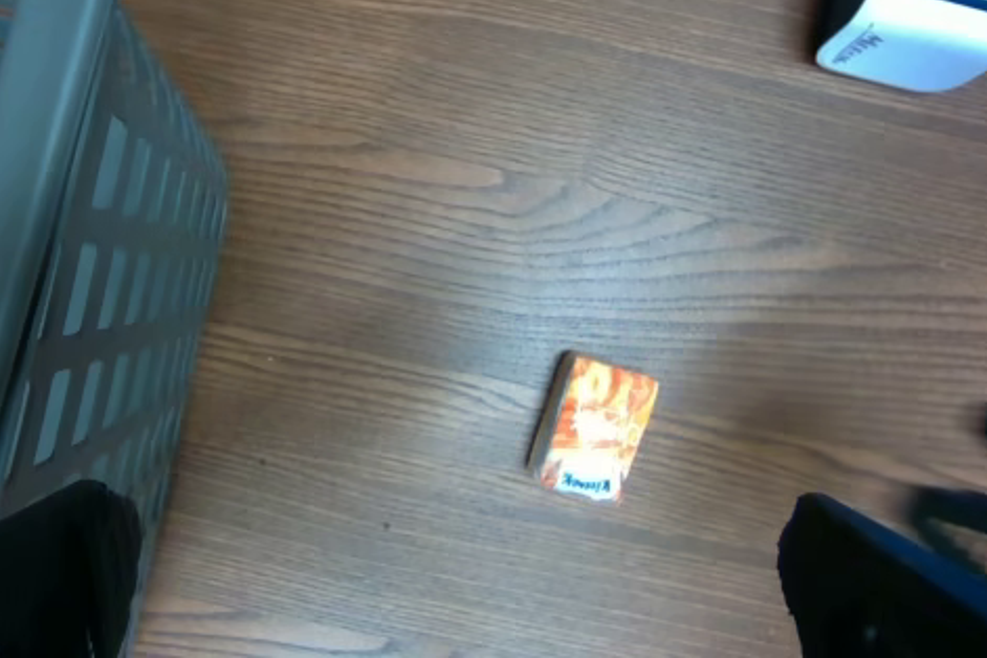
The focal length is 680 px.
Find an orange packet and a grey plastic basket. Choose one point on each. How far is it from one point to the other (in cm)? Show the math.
Orange packet: pixel (600, 403), depth ≈ 37.7 cm
Grey plastic basket: pixel (3, 174), depth ≈ 11.5 cm
Offset in the image plane ≈ 18.0 cm
Depth offset = 37.7 − 11.5 = 26.2 cm
Total distance = √(offset in the image plane² + depth offset²) = √(18.0² + 26.2²) = 31.8 cm
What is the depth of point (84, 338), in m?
0.196
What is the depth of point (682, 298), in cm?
41.1
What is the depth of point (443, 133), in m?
0.407
